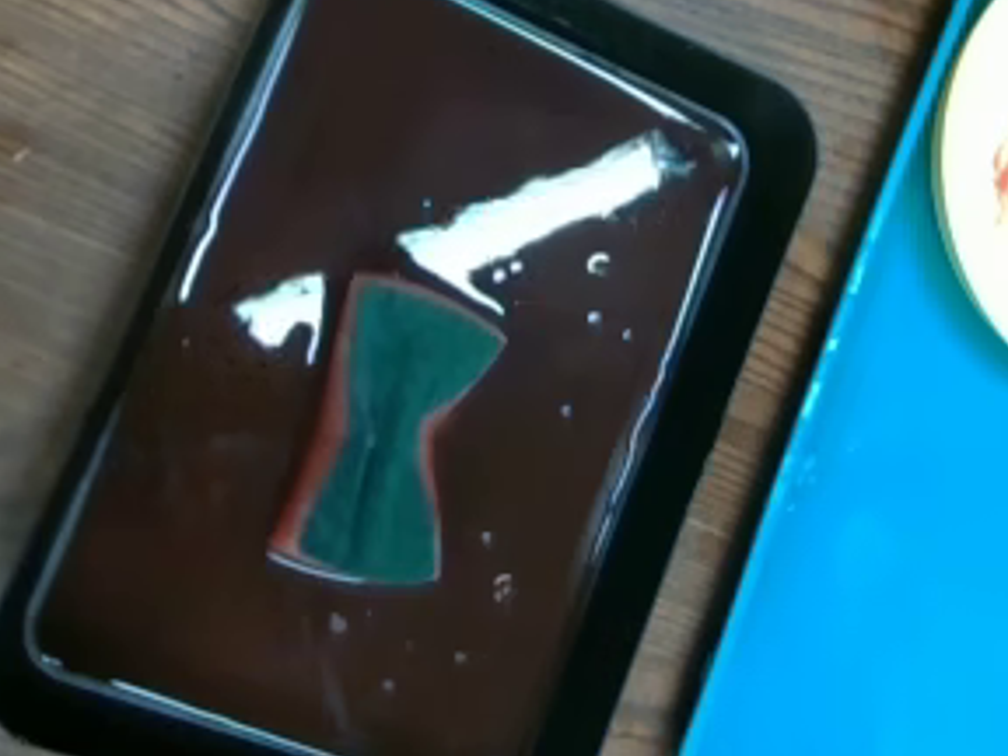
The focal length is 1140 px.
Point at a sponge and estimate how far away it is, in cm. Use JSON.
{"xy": [414, 344], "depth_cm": 38.2}
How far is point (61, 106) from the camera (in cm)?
36.0
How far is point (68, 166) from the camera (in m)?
0.360
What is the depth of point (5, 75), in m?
0.356
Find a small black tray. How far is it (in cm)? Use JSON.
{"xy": [127, 726], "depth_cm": 35.1}
